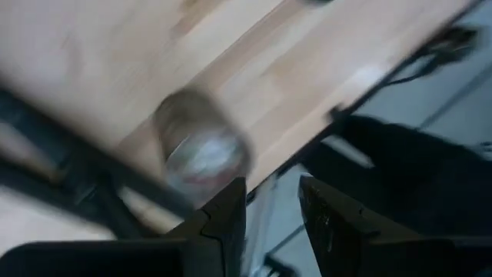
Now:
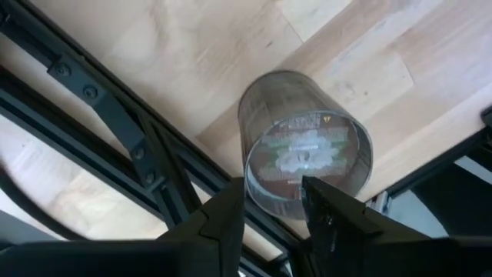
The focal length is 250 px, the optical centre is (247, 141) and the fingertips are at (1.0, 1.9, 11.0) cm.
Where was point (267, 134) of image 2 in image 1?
[185, 142]
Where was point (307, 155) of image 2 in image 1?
[212, 155]
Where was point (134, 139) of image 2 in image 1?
[58, 155]
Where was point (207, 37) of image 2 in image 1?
[122, 62]
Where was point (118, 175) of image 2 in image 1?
[40, 189]
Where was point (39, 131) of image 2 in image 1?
out of view
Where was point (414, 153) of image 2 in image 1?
[288, 145]
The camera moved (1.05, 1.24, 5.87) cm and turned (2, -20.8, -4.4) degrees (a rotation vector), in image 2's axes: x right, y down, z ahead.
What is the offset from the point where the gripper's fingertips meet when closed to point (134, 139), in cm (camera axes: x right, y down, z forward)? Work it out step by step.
In image 1: (58, 155)
Lens distortion: small
Without the rotation = (58, 155) rotated by (-2, 20.8, 4.4) degrees = (173, 152)
Disparity in x = 173 - 134 = 39 px
Pixels from centre = 173 - 247 = -74 px
Depth = (focal length * move right - pixels from centre * move ahead) / disparity = (250 * 1.05 - (-74) * 5.87) / 39 = (262.5 - (-434.38)) / 39 = 696.88 / 39 = 17.9 cm
Right of the camera ≈ -8.2 cm
Down from the camera ≈ -0.1 cm
Offset = (right, down, depth) - fingertips = (-8.2, -0.1, 17.9) - (1.0, 1.9, 11.0) = (-9.2, -2.0, 6.9) cm
Between the fingers? no
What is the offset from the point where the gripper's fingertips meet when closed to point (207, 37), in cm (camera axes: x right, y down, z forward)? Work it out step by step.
In image 1: (122, 62)
Lens distortion: small
Without the rotation = (122, 62) rotated by (-2, 20.8, 4.4) degrees = (228, 74)
Disparity in y = 74 - 37 = 37 px
Pixels from centre = 74 - 141 = -67 px
Depth = (focal length * move down - pixels from centre * move ahead) / disparity = (250 * 1.24 - (-67) * 5.87) / 37 = (310 - (-393.29)) / 37 = 703.29 / 37 = 19.0 cm
Right of the camera = (x - centre x) * depth / focal length = (207 - 247) * 19.0 / 250 = -3.0 cm
Down from the camera = (y - centre y) * depth / focal length = (37 - 141) * 19.0 / 250 = -7.9 cm
Offset = (right, down, depth) - fingertips = (-3.0, -7.9, 19.0) - (1.0, 1.9, 11.0) = (-4.0, -9.8, 8.0) cm
Between the fingers? no
